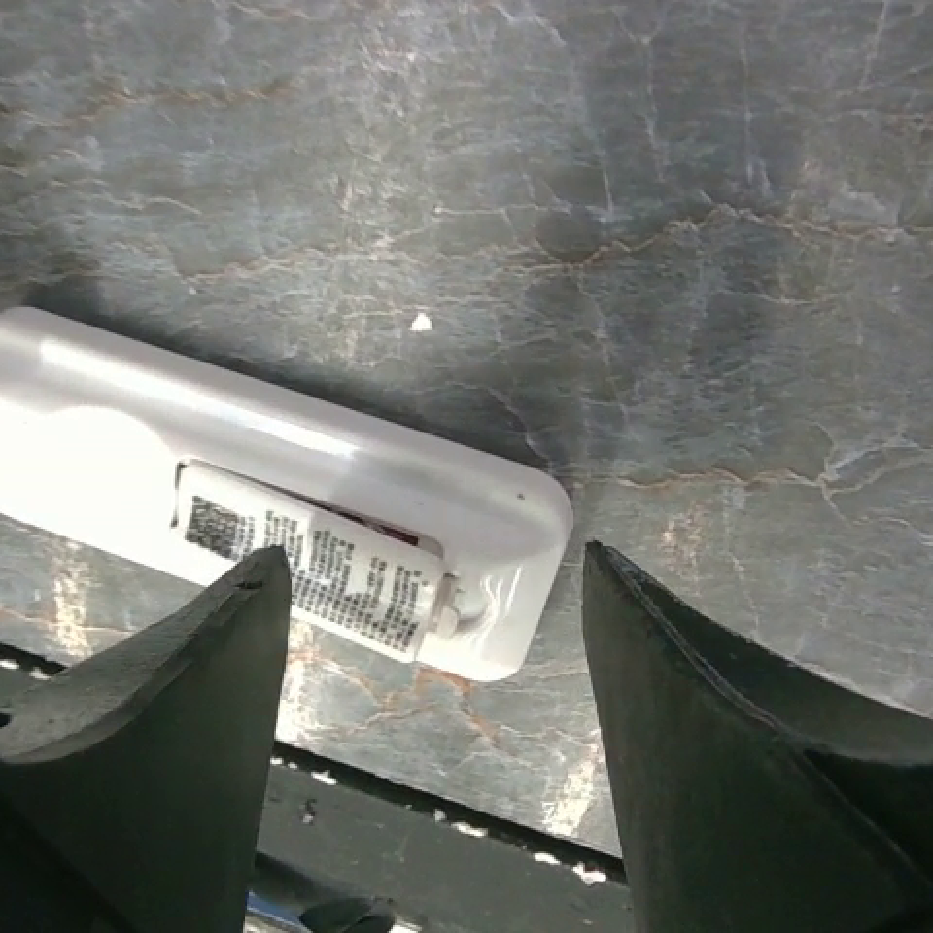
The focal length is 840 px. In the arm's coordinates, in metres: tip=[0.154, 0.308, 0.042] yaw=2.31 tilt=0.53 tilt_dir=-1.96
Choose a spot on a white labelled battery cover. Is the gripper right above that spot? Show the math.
White labelled battery cover: at (370, 582)
Going straight down, the gripper lands at: (451, 532)
Offset right in the image ≈ -0.014 m
Offset up in the image ≈ -0.010 m
Image right, in the arm's axes = (cos(yaw), sin(yaw)) = (cos(2.31), sin(2.31)) = (-0.674, 0.739)
Image up, in the arm's axes = (-sin(yaw), cos(yaw)) = (-0.739, -0.674)
Move = offset right × image right + offset up × image up = -0.014 × (-0.674, 0.739) + (-0.010) × (-0.739, -0.674) = (0.017, -0.004) m
Goal = tip + move = (0.154, 0.308) + (0.017, -0.004) = (0.171, 0.304) m
Length of the move = √(0.017² + (-0.004)²) = 0.017 m
Lined up (within 0.02 m)? 0.017 < 0.02, so yes
